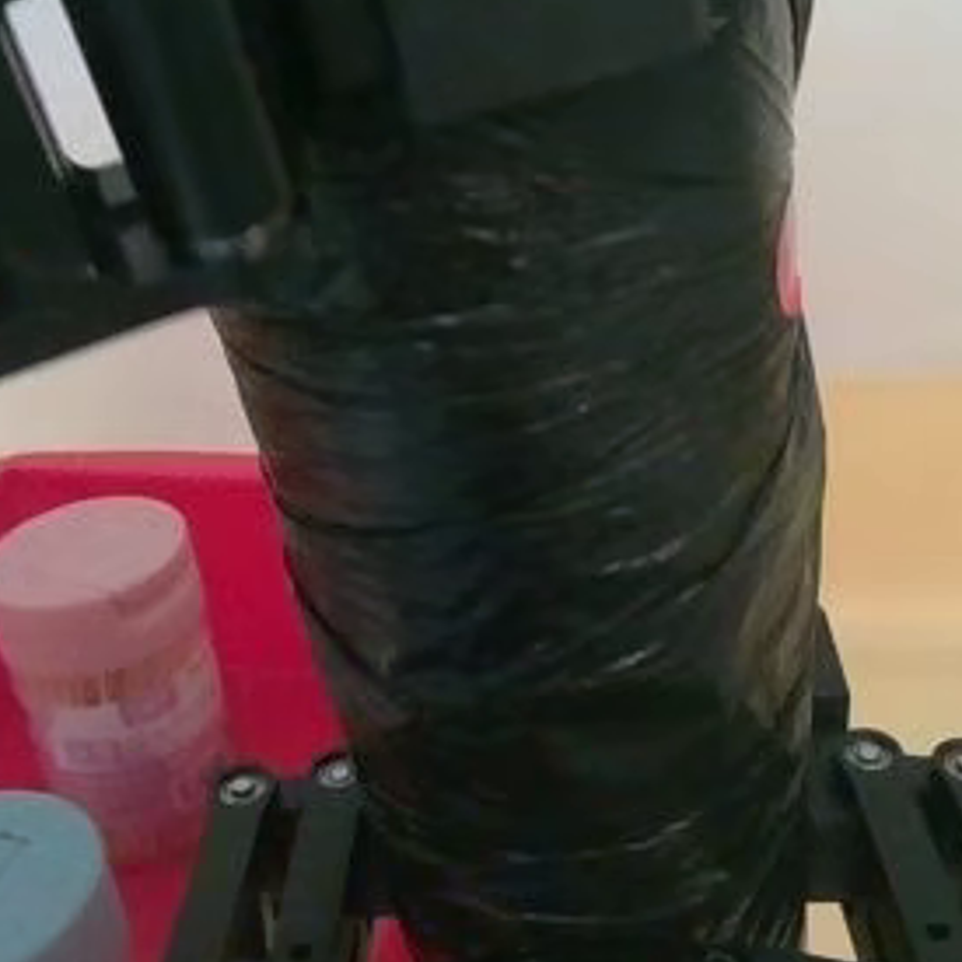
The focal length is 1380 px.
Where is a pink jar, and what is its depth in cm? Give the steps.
Pixel: (96, 606)
Edge pixels: (68, 504), (163, 852)
Span in the image = sqrt((163 - 68)**2 + (852 - 504)**2) = 361 px
True span ~ 9.0 cm
Depth = focal length * true span / span in the image = 1380 * 9.0 / 361 = 34.4 cm
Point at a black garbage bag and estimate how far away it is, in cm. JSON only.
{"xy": [540, 421], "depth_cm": 9.4}
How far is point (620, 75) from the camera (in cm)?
8.3
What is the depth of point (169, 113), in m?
0.072
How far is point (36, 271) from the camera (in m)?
0.065
